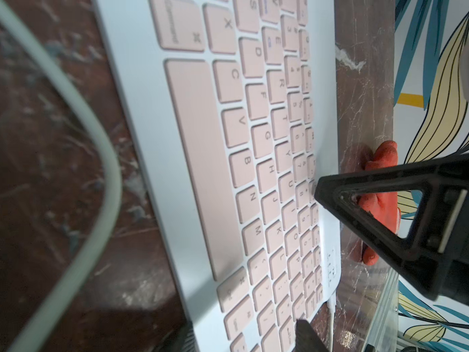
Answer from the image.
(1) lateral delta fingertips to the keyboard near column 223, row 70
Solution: 0.009 m left
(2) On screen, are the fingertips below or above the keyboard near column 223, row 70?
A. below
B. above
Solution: A.
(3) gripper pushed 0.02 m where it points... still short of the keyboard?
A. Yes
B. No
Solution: A.
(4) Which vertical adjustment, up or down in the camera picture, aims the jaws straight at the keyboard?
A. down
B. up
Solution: B.
